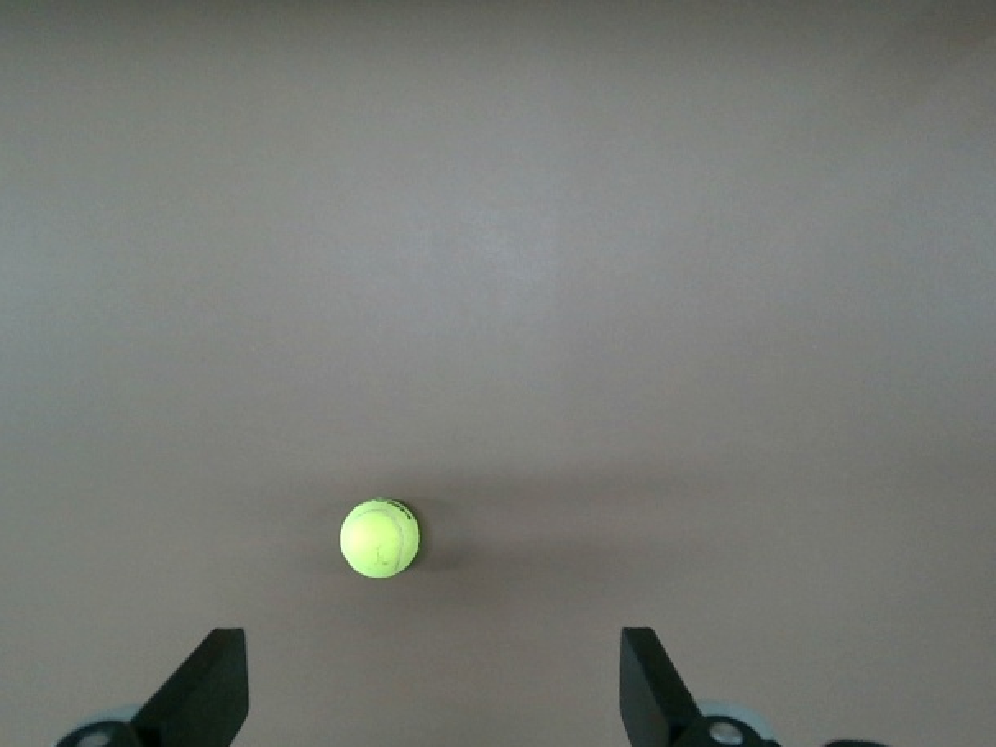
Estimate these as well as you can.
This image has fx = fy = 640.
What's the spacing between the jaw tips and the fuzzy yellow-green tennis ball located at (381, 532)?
13.9 inches
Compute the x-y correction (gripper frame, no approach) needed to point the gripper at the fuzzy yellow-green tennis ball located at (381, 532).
left by 2.6 inches; down by 2.9 inches
